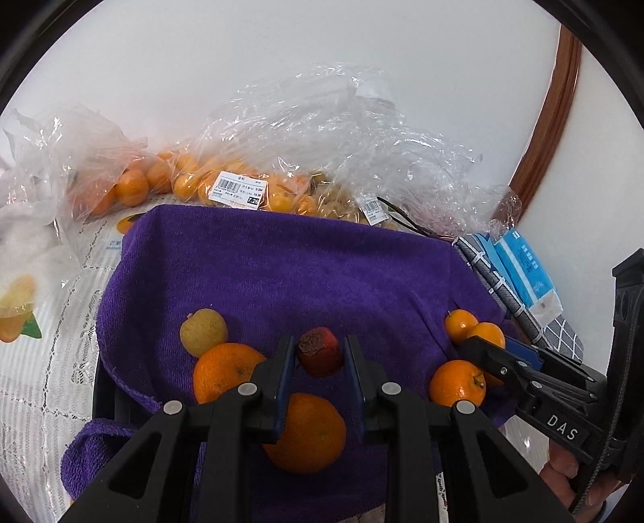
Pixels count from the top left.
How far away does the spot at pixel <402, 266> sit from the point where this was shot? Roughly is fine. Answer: 10 inches
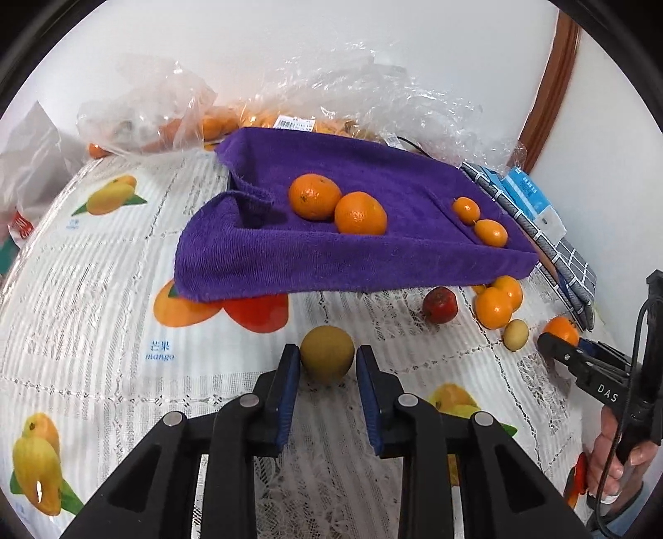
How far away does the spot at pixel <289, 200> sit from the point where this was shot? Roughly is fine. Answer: 8 inches
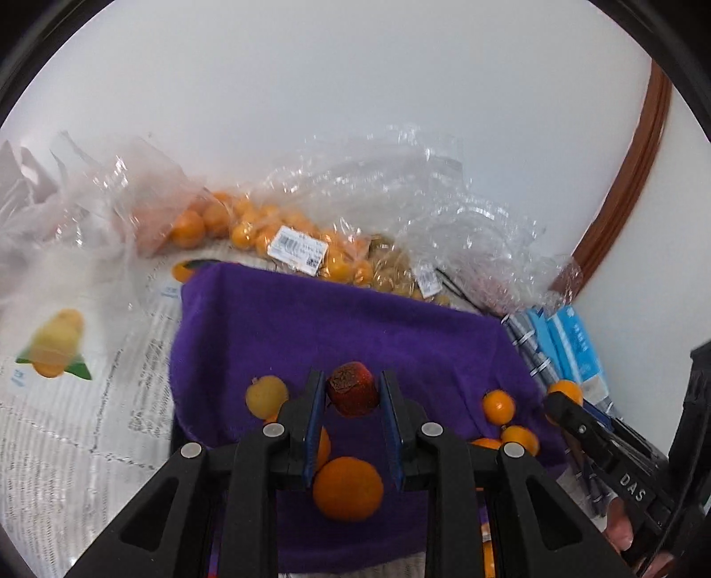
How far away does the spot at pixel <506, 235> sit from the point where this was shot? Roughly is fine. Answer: 14 inches
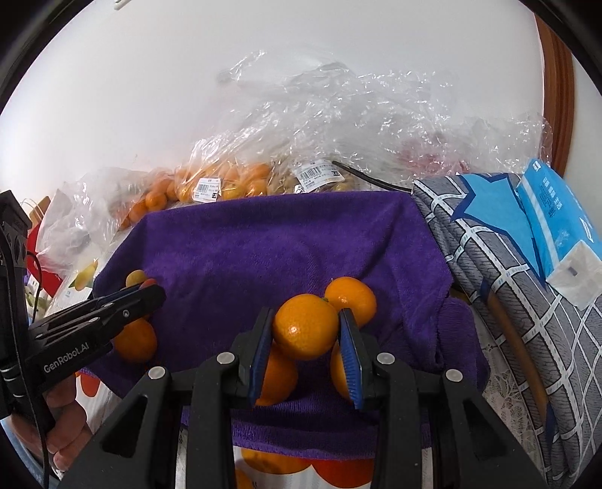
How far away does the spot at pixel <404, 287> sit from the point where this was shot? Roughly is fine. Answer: 6 inches
